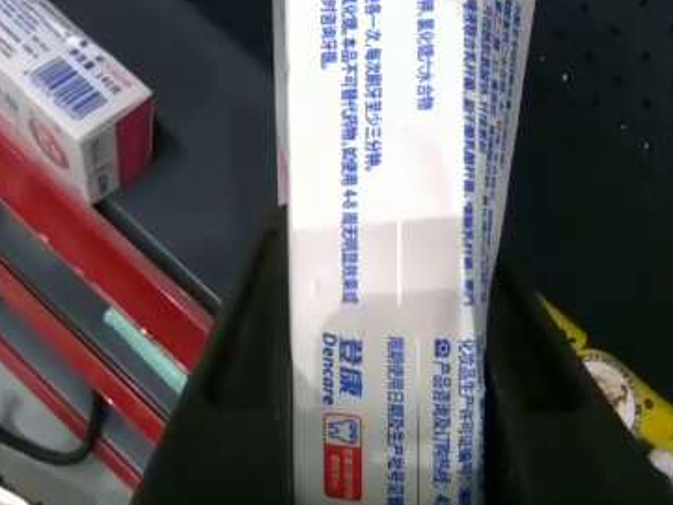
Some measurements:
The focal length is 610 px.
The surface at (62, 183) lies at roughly 0.306 m from the camera.
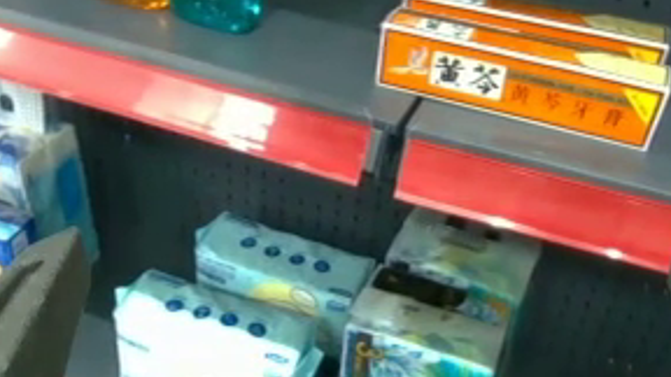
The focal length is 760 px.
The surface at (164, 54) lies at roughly 0.540 m from the camera.
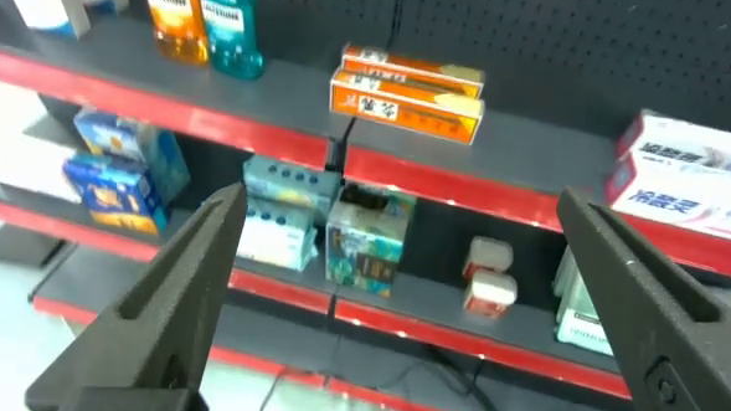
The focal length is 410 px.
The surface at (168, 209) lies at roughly 0.857 m from the camera.
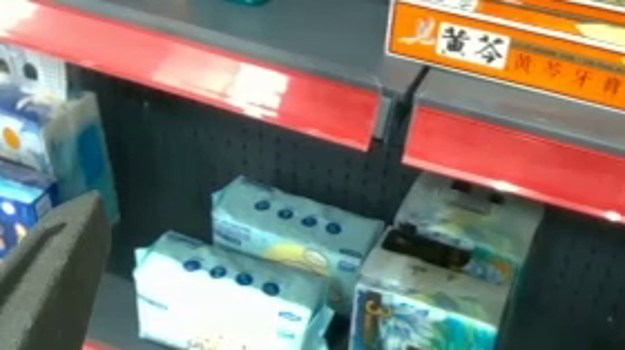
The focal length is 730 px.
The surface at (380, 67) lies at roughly 0.518 m from the camera.
